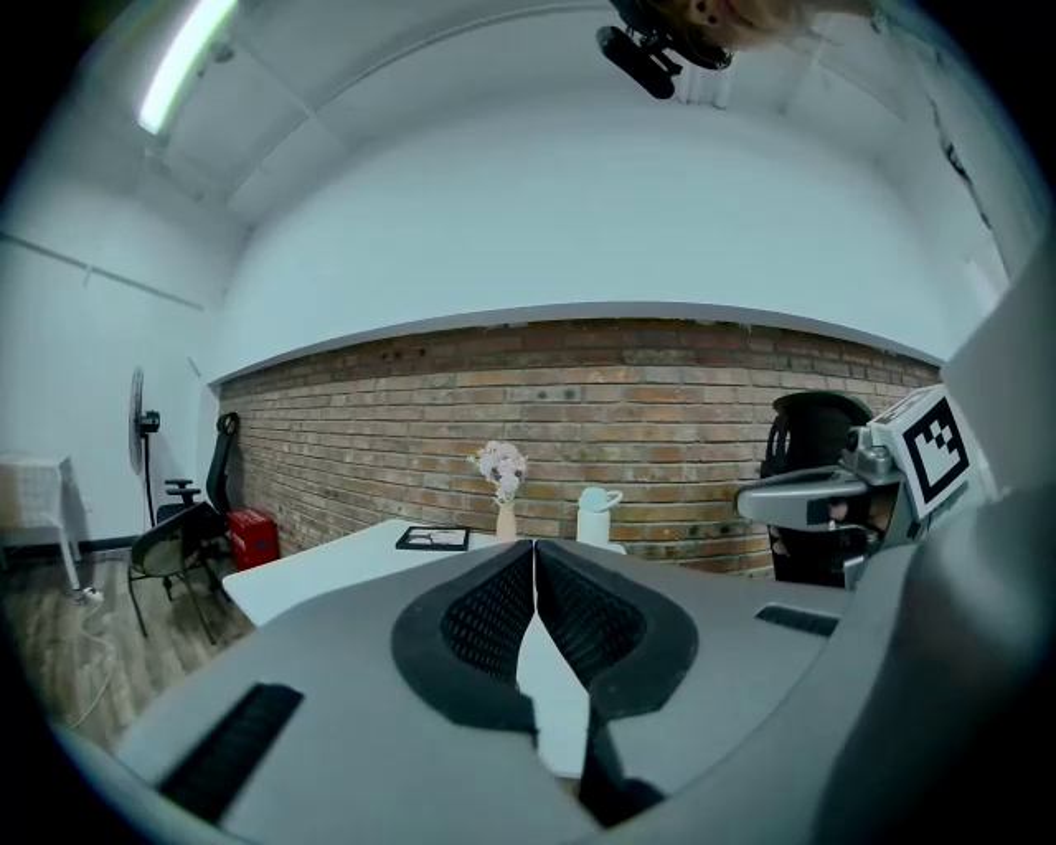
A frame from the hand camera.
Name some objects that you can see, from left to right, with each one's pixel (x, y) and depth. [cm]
- flower vase: [507, 519], 66.6 cm
- white kettle: [594, 504], 59.1 cm

